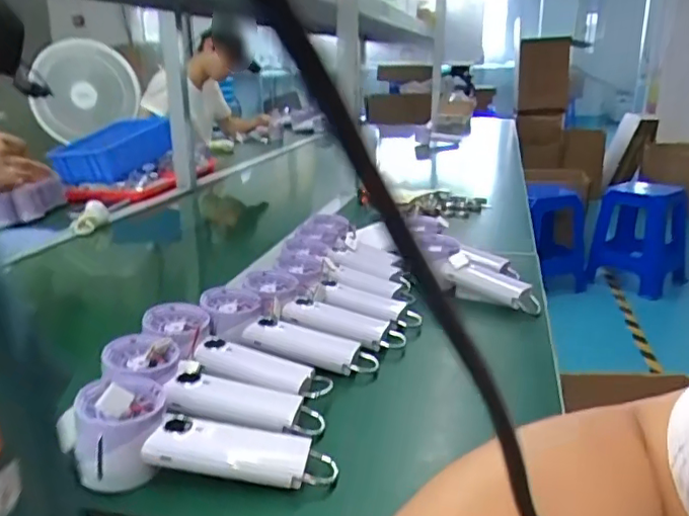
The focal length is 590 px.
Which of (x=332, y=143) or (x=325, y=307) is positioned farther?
(x=332, y=143)

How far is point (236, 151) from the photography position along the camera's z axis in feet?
8.626

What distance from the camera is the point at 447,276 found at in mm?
793

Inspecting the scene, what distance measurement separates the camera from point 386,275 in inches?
31.21

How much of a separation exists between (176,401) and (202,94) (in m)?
2.293

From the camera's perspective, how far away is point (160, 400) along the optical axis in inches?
17.72

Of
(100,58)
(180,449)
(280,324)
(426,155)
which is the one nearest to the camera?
(180,449)

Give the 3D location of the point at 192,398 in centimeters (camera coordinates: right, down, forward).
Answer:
(-13.0, 12.0, 50.1)

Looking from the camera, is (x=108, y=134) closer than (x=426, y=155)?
Yes

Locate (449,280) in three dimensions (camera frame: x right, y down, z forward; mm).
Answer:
(142, 31, 795)

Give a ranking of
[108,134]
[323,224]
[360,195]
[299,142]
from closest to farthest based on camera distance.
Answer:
[323,224] → [360,195] → [108,134] → [299,142]

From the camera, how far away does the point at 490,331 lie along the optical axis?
758 mm

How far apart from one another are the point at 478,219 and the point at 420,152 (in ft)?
4.054

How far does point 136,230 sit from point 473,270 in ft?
3.142

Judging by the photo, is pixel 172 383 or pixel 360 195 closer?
pixel 172 383

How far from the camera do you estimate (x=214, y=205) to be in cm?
288.3

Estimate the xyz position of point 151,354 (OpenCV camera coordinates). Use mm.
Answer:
(-172, 86, 522)

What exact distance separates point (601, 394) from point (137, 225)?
3.712ft

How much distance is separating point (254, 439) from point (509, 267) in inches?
20.31

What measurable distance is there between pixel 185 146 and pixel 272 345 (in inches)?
39.68

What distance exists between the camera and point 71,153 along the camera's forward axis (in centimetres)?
148.5

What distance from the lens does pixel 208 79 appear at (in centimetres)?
256.2

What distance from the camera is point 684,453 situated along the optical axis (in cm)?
26.8
